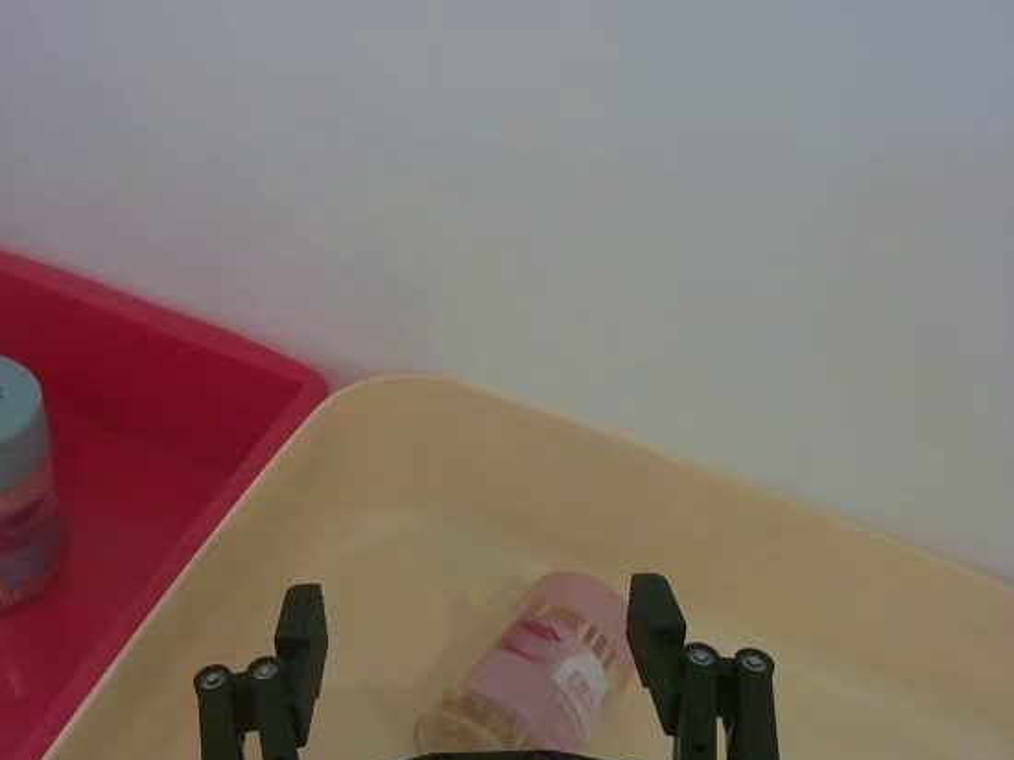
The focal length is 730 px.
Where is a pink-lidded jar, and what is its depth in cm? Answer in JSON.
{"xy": [539, 690], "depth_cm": 22.3}
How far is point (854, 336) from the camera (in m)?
0.238
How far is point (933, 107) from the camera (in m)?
0.196
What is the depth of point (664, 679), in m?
0.149
